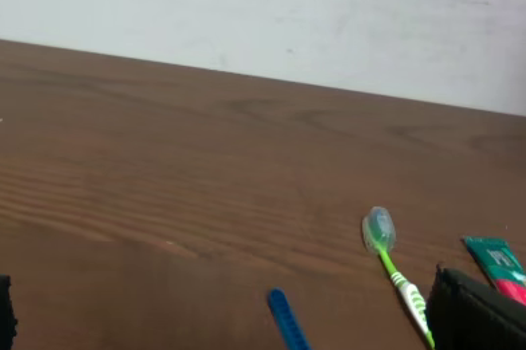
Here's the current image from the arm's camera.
- Is the gripper's left side, from the camera's view, the side facing the toothpaste at (491, 252)?
- No.
- Suppose someone pokes the toothbrush at (377, 225) so it slides left in the picture; does it go toward the centre or away from the centre of the frame?
- Toward the centre.
- Sliding the toothbrush at (377, 225) toward the toothpaste at (491, 252)? Push it right or left, as the camera sees it?
- Right.
